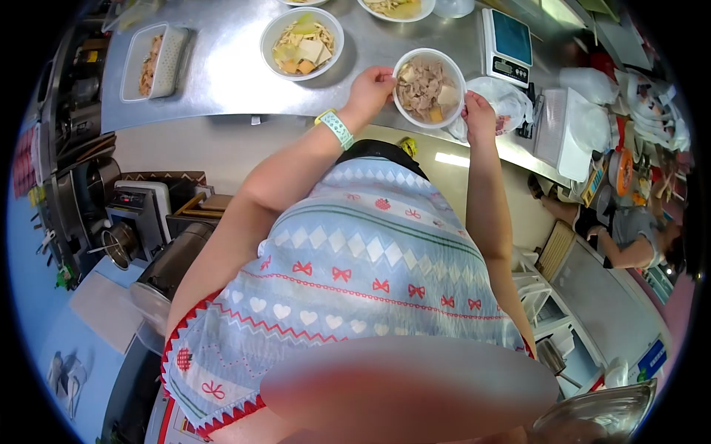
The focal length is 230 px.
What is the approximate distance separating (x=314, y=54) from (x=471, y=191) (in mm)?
406

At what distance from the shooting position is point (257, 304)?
0.16 m

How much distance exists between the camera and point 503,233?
343 millimetres

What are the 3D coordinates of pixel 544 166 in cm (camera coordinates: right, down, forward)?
(63.1, -19.1, 53.8)

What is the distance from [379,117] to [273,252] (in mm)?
412

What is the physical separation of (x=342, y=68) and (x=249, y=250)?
0.42m

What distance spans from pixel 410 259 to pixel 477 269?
3.46 inches

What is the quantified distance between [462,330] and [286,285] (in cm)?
17.0

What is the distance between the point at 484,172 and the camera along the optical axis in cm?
35.3

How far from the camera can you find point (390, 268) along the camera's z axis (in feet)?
0.69

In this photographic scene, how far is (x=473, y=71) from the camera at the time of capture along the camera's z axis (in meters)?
0.40

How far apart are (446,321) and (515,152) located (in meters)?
0.62

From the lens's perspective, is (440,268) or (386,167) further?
(386,167)

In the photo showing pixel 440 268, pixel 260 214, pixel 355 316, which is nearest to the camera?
pixel 355 316

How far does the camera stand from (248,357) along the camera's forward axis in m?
0.14

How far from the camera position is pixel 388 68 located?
1.158 feet

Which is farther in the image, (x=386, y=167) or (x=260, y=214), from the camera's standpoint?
(x=386, y=167)

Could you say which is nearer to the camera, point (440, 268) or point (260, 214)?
point (440, 268)

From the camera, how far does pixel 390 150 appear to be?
1.498ft

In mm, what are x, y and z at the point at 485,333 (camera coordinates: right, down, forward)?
(132, 110, 182)

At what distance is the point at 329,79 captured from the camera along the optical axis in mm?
426

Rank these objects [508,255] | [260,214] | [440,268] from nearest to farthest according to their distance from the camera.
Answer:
[440,268] → [260,214] → [508,255]

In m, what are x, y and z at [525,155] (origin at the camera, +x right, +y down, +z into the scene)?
(0.535, -0.213, 0.535)
